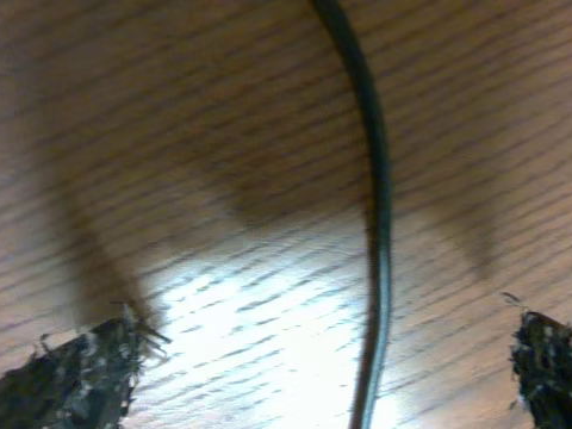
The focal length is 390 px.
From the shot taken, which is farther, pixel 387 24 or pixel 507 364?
pixel 507 364

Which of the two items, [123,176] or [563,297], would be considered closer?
[123,176]

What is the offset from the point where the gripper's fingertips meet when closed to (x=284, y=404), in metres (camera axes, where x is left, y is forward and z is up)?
(0.008, 0.023, -0.023)

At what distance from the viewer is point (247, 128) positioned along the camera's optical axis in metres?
0.09

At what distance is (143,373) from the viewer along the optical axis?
4.33 inches

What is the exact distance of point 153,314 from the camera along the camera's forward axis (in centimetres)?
10.4

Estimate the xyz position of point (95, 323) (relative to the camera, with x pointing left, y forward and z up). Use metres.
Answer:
(0.049, 0.104, -0.028)

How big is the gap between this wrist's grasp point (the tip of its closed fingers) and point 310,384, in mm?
27

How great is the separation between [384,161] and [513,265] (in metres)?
0.05

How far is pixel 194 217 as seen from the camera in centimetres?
9.6

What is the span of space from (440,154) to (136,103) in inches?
2.86

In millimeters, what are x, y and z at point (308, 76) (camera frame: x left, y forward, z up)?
(-5, 87, 31)

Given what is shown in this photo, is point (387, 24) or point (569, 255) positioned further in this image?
point (569, 255)

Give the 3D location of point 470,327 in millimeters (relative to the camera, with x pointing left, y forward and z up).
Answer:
(-56, 114, -34)

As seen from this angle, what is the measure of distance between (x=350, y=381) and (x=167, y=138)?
0.284ft

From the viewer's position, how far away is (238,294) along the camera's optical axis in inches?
4.09

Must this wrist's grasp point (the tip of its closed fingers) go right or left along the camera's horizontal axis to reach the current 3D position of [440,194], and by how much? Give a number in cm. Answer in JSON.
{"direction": "right", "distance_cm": 3.3}

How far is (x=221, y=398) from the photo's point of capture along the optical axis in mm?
115

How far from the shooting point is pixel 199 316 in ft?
0.34

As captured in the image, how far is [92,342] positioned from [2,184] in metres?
0.04

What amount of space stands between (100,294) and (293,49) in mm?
77

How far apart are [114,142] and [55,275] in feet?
0.12

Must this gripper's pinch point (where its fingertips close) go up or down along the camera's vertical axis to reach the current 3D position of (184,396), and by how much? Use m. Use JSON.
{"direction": "down", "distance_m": 0.018}

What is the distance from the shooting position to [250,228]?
98mm

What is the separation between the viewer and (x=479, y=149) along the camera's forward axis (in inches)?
3.75
